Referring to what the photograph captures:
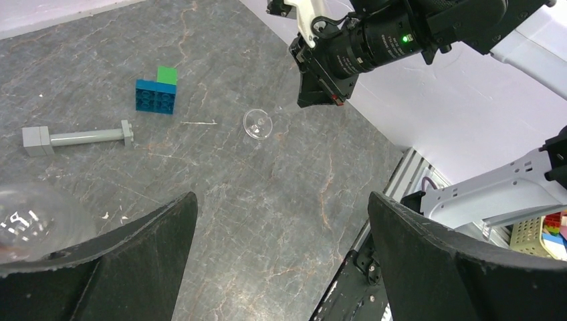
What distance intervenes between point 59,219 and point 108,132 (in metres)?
0.15

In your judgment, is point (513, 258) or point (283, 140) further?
point (283, 140)

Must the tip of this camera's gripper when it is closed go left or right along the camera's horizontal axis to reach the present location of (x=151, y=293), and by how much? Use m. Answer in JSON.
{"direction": "left", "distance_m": 0.044}

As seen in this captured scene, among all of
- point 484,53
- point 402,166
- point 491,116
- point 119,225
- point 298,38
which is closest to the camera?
point 484,53

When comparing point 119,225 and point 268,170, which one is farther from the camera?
point 268,170

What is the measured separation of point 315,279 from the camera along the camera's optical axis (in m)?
0.52

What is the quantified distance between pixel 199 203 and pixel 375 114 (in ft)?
1.79

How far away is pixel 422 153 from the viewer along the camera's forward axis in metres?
0.80

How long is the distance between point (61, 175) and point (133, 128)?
130mm

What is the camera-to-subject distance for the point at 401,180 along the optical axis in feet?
2.38

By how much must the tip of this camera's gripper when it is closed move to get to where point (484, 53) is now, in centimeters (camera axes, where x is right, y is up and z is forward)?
(18.3, 11.8, 11.4)

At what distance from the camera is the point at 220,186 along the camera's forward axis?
525 mm

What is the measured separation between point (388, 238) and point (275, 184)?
46.2 centimetres

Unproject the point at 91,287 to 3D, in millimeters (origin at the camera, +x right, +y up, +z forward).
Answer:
(-46, -29, 66)

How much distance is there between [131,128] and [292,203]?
31.7cm

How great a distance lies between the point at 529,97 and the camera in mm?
585

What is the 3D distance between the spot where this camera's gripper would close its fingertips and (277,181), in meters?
0.43

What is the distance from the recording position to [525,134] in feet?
2.06

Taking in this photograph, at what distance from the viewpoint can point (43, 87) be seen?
47.4cm

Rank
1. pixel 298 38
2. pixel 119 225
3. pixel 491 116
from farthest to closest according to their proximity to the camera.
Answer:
pixel 491 116 > pixel 119 225 > pixel 298 38

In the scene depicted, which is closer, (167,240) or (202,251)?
(167,240)

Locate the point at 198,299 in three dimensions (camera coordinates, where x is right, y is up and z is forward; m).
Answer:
(-0.134, -0.207, 0.430)

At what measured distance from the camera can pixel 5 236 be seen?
0.37m

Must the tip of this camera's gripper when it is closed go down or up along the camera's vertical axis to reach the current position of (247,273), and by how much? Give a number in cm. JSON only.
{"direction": "down", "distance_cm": 16.6}

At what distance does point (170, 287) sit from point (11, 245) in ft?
1.34

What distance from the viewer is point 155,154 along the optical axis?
50.2 centimetres

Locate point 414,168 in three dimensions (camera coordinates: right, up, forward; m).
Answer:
(0.338, -0.020, 0.767)
